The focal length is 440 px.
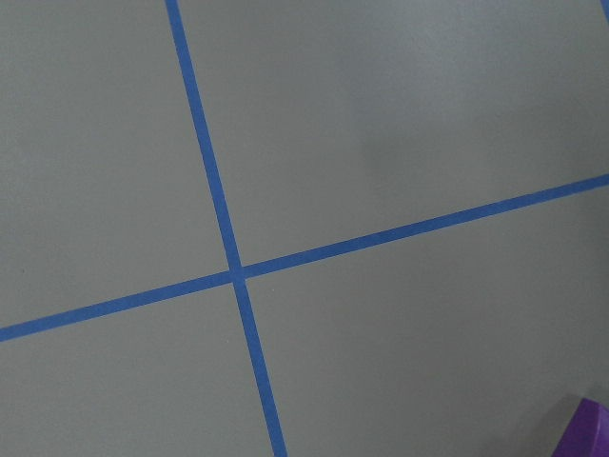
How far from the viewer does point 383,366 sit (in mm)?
364

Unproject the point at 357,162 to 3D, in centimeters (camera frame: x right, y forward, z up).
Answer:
(4.5, 38.1, 5.9)

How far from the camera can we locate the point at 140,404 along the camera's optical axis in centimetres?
34.3

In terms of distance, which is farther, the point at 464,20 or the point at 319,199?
the point at 464,20

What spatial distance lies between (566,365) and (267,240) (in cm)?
27.7

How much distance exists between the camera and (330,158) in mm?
379

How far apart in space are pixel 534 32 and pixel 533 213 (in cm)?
17.1

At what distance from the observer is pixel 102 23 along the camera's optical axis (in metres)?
0.37

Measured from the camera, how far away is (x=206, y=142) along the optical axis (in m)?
0.37

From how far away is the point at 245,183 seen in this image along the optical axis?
37.0cm

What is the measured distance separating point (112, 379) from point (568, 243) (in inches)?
15.70

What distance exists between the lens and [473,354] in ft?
1.22

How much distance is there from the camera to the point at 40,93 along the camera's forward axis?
0.36 metres

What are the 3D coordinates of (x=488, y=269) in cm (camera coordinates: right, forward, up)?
(15.8, 38.1, -3.3)

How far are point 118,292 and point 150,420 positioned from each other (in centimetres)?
10.2

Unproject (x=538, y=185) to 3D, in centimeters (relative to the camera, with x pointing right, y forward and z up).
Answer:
(20.8, 39.4, 4.1)

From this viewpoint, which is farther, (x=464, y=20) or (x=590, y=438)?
(x=464, y=20)

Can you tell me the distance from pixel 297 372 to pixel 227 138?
201 millimetres

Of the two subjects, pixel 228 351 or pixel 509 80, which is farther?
pixel 509 80

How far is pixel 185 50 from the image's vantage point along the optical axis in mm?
378

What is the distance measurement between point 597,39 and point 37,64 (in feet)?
1.65
